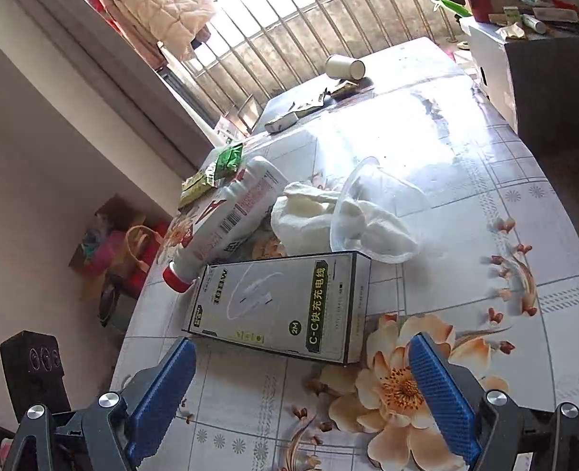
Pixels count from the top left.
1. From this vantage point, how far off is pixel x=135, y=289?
The z-distance from the camera to pixel x=135, y=289 is 116.0 cm.
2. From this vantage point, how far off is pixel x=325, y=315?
The z-distance from the camera to pixel x=325, y=315 is 19.8 cm.
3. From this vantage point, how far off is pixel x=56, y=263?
The z-distance from the camera to pixel x=56, y=263 is 121.5 cm.
